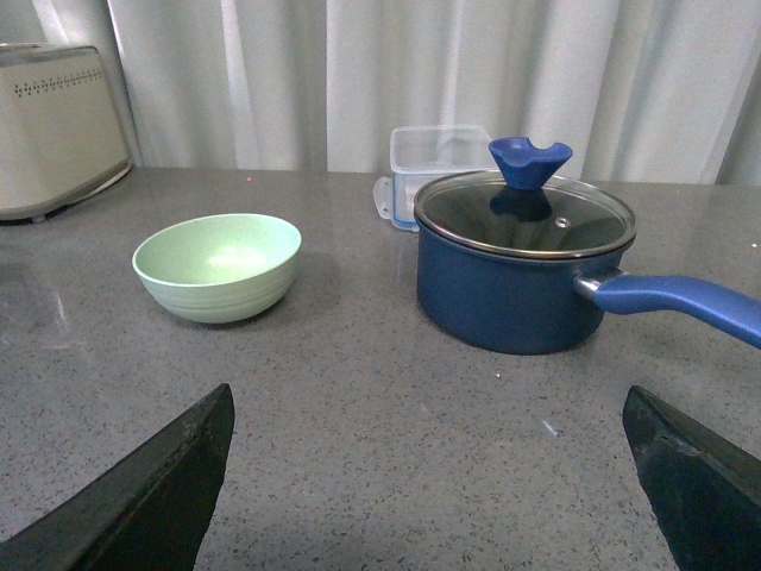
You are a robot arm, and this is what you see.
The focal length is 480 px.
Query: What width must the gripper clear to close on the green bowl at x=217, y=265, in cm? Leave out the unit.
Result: 11.2
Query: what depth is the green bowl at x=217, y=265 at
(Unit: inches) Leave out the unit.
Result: 17.0
